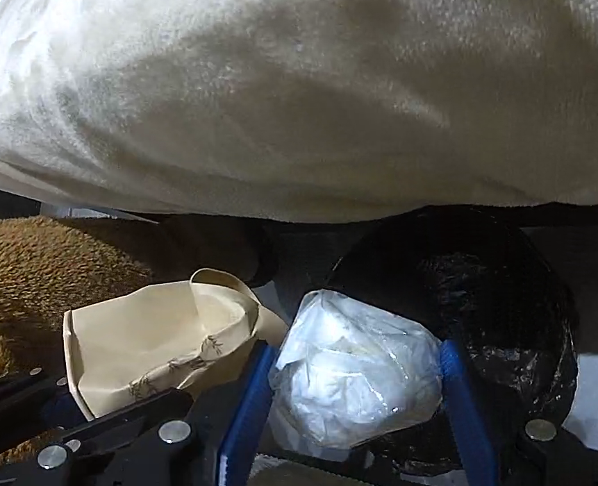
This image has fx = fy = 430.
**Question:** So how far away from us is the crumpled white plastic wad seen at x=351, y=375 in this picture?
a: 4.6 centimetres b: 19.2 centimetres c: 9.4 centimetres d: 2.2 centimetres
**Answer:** c

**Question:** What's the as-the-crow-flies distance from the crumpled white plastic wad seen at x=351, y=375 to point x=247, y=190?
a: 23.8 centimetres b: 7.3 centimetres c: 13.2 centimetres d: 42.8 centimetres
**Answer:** c

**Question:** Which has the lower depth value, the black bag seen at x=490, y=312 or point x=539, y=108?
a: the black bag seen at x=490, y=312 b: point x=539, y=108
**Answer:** b

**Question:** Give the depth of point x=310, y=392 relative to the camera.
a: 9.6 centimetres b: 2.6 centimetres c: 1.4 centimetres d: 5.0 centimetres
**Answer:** a

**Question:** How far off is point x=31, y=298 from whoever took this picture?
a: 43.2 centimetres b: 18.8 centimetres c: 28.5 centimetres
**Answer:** c

